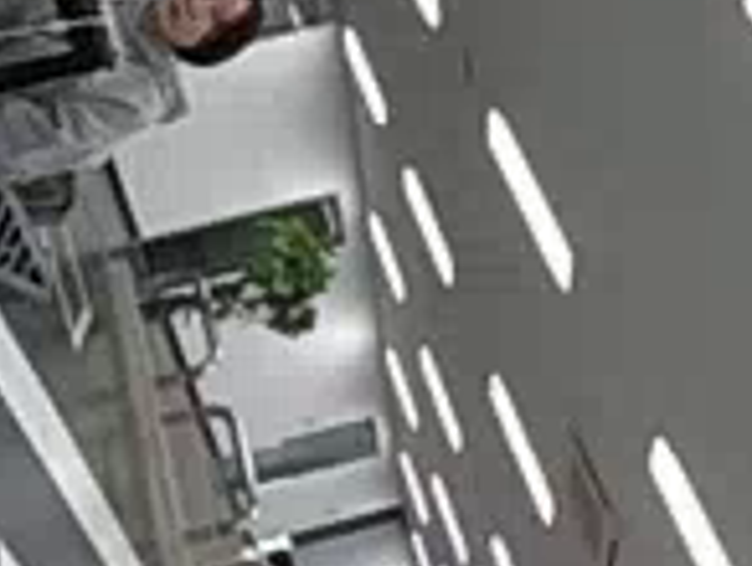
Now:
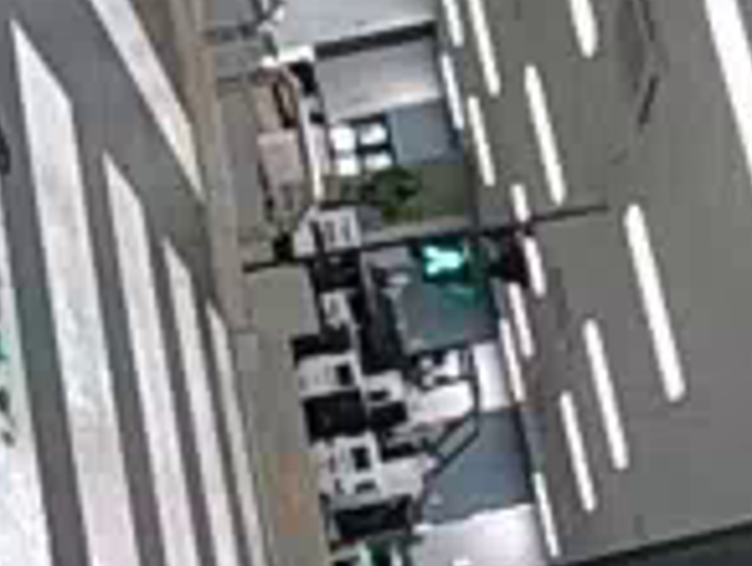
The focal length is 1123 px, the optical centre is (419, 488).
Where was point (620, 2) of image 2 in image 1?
[570, 474]
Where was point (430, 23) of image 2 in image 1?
[397, 506]
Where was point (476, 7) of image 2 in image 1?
[439, 489]
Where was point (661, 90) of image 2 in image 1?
[623, 551]
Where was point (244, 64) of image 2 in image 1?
[223, 558]
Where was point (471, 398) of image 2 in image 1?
out of view
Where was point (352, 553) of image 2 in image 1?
out of view
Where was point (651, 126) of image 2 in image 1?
out of view
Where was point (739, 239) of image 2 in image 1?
out of view
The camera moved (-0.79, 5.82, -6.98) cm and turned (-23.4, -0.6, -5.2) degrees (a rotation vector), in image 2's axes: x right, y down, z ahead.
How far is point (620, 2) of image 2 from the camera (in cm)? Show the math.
Same point in image 1: (570, 474)
Lens distortion: small
With the camera's turn undone = (570, 474) rotated by (23.4, 0.6, 5.2) degrees = (620, 2)
Disparity in x = 620 - 620 = 0 px, too small to triangulate
Depth by eye ≈ 617.7 cm
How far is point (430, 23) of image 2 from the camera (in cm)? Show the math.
Same point in image 1: (397, 506)
Lens distortion: small
With the camera's turn undone = (397, 506) rotated by (23.4, 0.6, 5.2) degrees = (428, 22)
Disparity in x = 428 - 430 = -2 px, too small to triangulate
Depth by eye ≈ 835.7 cm
